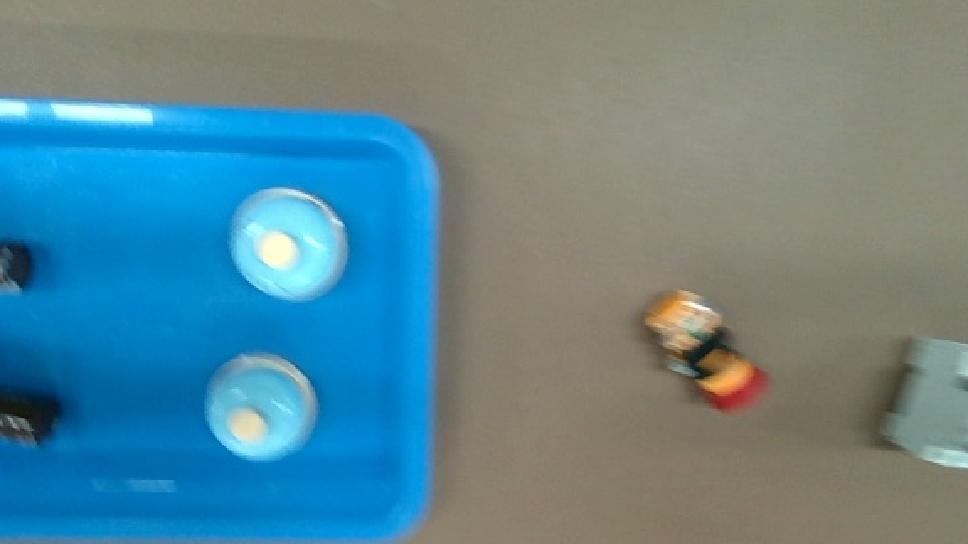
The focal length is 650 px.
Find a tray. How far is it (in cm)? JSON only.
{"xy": [416, 288], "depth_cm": 37.9}
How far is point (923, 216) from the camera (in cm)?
41.4
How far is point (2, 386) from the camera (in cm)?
41.3
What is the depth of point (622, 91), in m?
0.385
